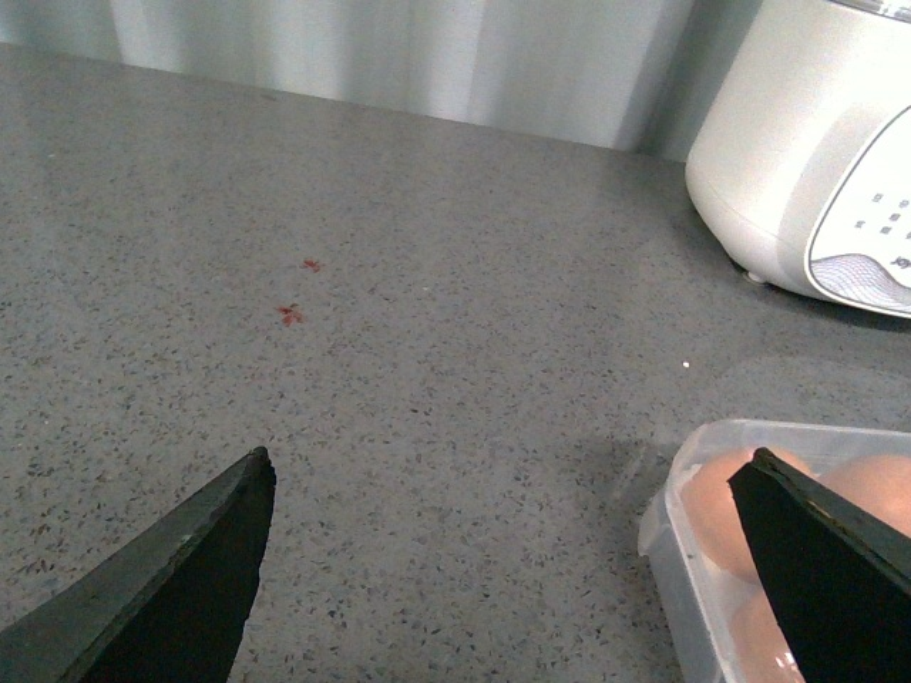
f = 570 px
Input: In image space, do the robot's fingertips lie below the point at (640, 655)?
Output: no
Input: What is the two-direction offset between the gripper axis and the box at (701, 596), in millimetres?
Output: right 65 millimetres and down 79 millimetres
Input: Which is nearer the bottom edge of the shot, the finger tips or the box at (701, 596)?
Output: the box at (701, 596)
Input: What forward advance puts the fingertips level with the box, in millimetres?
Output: approx. 31 millimetres
